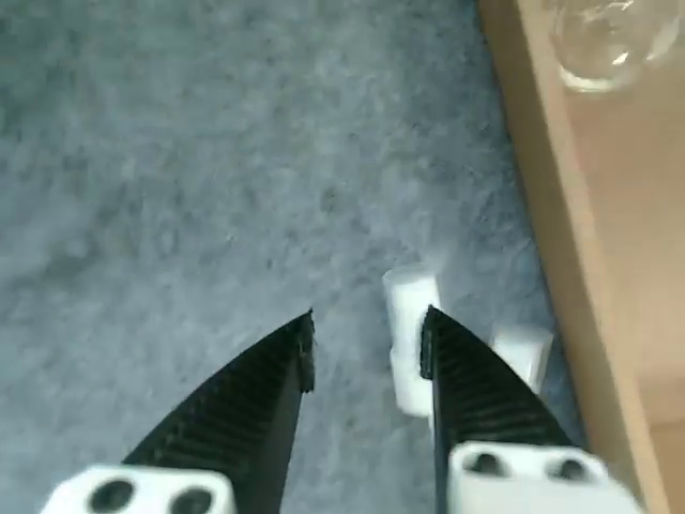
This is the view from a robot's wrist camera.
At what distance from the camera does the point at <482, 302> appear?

155 millimeters

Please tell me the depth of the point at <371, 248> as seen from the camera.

154 millimeters

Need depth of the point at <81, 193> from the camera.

159 millimeters

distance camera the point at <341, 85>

146 millimeters

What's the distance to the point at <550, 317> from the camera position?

153 millimeters

